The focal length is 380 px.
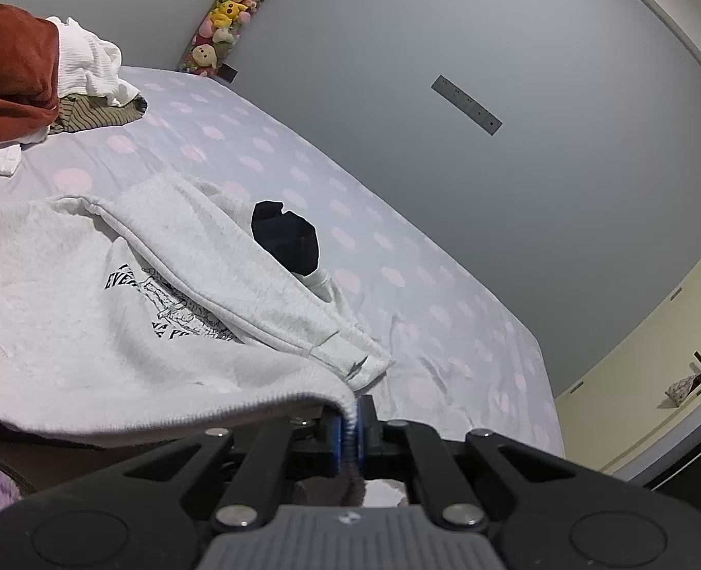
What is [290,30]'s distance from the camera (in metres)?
2.02

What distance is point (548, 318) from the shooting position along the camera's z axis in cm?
223.2

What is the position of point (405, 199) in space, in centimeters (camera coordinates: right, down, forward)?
(32.5, -51.0, 222.5)

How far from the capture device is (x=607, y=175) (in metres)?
1.83

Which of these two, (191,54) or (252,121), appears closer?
(252,121)

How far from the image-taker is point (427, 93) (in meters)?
1.99

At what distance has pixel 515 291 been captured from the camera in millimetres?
2234

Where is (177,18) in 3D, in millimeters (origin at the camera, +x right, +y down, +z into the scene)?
(-1049, -1650, 1759)

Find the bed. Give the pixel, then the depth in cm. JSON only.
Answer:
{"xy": [409, 254], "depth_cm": 114.7}

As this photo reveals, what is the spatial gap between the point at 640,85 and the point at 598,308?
1462mm

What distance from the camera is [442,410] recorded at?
645mm

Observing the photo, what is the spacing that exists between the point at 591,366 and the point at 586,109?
1690mm

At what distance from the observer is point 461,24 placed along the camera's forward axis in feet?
5.81

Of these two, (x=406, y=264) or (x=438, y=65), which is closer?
(x=406, y=264)

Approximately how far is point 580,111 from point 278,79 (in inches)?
72.25

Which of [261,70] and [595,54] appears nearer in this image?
[595,54]

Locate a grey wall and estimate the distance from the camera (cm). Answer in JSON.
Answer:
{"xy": [461, 69], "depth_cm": 187.8}

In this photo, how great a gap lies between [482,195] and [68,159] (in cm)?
204.5

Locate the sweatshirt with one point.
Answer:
(49, 316)

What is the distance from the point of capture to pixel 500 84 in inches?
72.88
